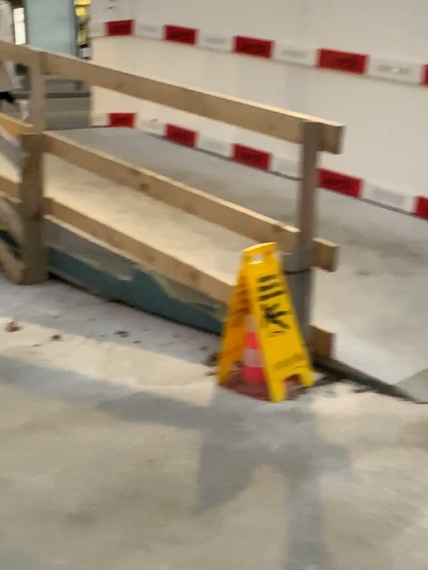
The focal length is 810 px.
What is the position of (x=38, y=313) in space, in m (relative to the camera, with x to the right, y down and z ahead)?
(-1.02, 0.16, 4.75)

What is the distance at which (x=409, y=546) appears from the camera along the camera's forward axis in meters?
2.45

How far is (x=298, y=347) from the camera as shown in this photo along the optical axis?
11.5 ft

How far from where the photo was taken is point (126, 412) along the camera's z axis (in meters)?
3.36

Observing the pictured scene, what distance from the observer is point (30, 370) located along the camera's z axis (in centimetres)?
385

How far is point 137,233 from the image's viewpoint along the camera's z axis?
15.8 feet

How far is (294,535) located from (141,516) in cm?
48

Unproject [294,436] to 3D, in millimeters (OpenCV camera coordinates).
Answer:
(302, 563, 3121)

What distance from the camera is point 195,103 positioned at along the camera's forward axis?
405cm

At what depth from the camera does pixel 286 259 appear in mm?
3602

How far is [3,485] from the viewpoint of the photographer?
9.16 ft

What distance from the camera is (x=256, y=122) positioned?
372 cm

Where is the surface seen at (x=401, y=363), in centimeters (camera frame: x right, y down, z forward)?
(84, 35, 370)
